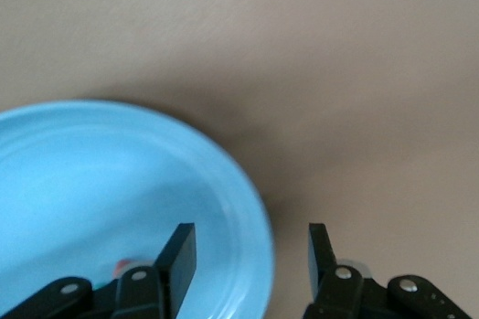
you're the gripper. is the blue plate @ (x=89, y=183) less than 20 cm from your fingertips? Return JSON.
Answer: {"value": true}
